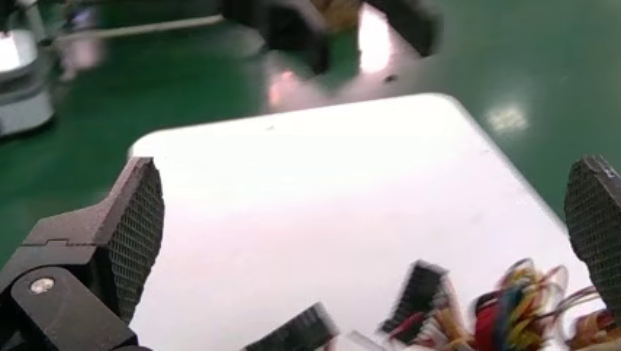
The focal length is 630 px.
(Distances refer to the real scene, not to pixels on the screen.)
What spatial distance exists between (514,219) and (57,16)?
3.296 meters

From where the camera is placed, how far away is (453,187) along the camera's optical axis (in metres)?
0.938

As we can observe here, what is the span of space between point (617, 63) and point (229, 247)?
2507 millimetres

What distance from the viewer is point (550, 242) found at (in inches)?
32.57

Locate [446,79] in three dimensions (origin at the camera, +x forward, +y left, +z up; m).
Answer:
(2.733, -0.591, 0.422)

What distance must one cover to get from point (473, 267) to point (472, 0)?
2.959 metres

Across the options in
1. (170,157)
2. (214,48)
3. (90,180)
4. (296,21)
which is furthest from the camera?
(214,48)

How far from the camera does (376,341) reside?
0.713m

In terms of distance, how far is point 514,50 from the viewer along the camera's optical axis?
9.641 feet

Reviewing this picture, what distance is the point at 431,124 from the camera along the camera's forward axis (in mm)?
1084

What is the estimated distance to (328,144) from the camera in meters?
1.047

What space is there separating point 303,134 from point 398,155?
6.71 inches

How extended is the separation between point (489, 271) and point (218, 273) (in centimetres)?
34.1

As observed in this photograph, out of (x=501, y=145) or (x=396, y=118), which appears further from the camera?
(x=501, y=145)

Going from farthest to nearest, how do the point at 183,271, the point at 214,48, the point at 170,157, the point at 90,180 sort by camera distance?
the point at 214,48
the point at 90,180
the point at 170,157
the point at 183,271

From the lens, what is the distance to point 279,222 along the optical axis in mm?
891

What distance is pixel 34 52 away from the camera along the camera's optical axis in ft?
7.578

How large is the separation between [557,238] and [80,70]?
100.82 inches

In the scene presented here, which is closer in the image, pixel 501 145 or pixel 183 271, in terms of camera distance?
pixel 183 271

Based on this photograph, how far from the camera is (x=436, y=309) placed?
1.273ft

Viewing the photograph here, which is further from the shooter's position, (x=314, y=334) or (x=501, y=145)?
(x=501, y=145)

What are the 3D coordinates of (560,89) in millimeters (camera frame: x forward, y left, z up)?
(2613, -1048, 362)

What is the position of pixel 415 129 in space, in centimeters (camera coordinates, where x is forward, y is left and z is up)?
(107.5, -17.9, 7.9)
